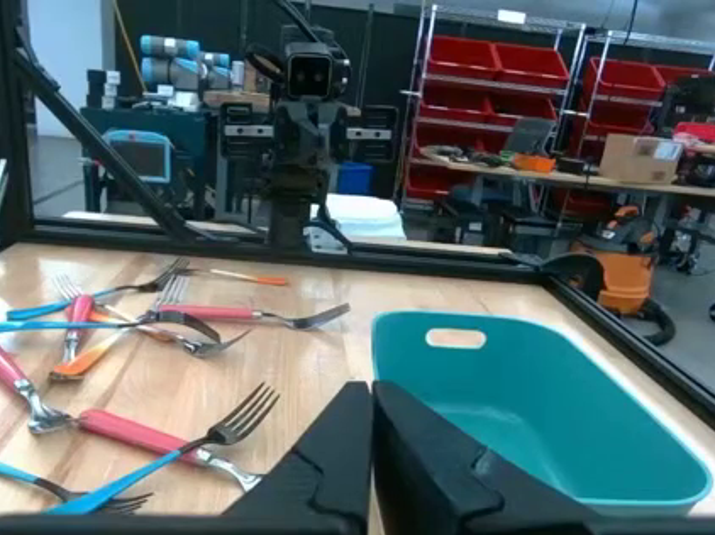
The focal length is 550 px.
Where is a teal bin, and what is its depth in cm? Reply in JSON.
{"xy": [517, 388], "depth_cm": 41.4}
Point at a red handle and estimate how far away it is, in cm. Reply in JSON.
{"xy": [99, 422], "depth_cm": 36.6}
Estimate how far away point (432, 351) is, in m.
0.41
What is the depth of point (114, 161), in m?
0.68
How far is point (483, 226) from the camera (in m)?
2.89
